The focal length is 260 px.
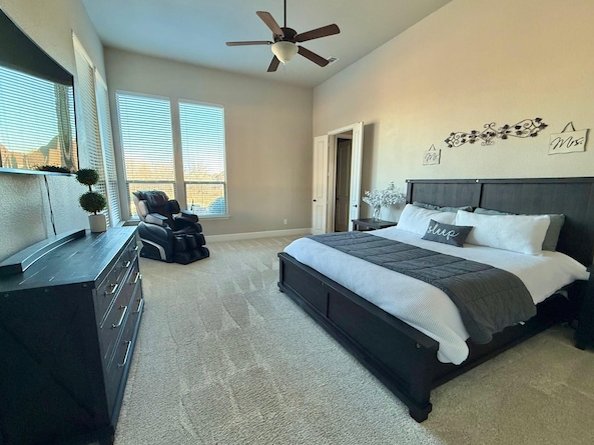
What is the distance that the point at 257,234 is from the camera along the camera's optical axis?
19.2 feet

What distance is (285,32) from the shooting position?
247 centimetres

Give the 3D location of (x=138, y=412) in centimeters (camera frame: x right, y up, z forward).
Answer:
(-90, -108, 146)

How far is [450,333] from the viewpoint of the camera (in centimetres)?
141

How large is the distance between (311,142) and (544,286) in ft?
16.5

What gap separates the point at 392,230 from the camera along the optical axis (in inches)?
132

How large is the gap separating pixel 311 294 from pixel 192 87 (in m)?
4.52

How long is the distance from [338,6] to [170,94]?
10.5 ft

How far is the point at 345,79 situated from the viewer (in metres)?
5.04

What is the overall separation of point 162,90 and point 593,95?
5.65 metres

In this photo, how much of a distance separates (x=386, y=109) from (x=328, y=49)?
1.34 meters

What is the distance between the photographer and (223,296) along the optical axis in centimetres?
292

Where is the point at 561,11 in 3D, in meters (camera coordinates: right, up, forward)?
(2.36, 1.88, 2.35)

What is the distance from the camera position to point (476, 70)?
301cm

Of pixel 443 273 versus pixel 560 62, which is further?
pixel 560 62

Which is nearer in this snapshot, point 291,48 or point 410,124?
point 291,48

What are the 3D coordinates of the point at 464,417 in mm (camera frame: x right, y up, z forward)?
(937, -1096, 1435)

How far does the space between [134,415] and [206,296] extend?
1.50 meters

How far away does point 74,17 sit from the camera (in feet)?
9.36

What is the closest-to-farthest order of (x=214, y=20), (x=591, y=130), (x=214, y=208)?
(x=591, y=130) < (x=214, y=20) < (x=214, y=208)

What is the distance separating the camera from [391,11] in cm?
332

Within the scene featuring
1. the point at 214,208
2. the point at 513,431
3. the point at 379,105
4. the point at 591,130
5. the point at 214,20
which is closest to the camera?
the point at 513,431
